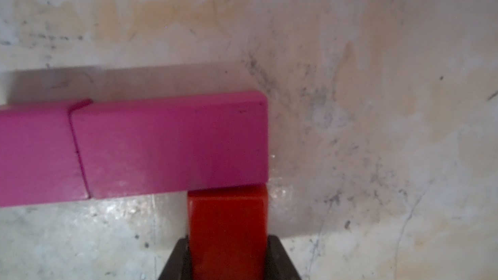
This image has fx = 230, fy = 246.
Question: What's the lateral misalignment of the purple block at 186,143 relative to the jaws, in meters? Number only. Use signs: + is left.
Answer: 0.013

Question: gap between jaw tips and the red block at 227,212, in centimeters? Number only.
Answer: 2.6

